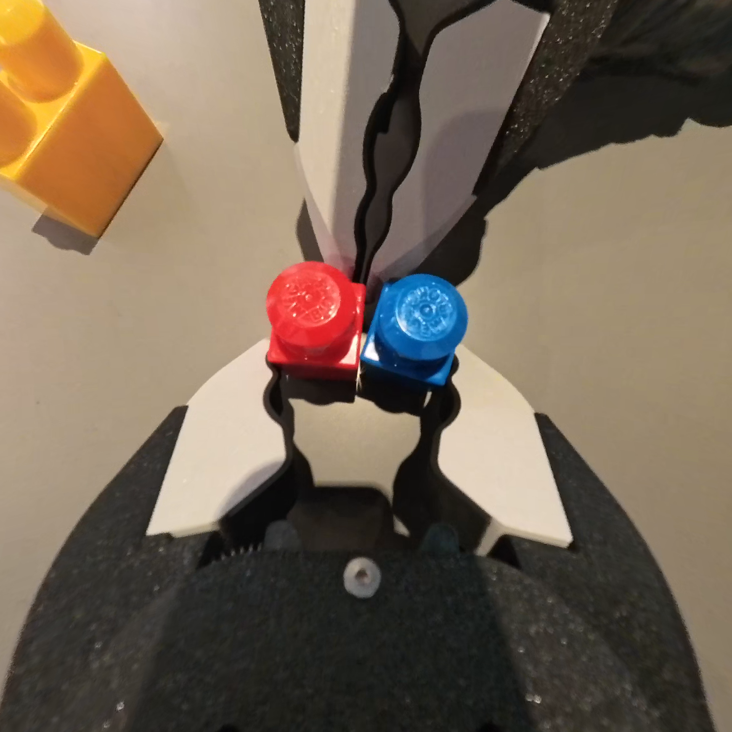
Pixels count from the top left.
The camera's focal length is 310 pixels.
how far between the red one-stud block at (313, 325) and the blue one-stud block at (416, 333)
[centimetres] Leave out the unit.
2.9
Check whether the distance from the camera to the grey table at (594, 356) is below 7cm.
no
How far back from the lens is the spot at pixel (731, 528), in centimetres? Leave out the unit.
13.6
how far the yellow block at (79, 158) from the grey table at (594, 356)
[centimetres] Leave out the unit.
24.5
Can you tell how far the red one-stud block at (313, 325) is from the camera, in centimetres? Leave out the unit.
8.7
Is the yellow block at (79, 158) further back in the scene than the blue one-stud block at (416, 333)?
yes
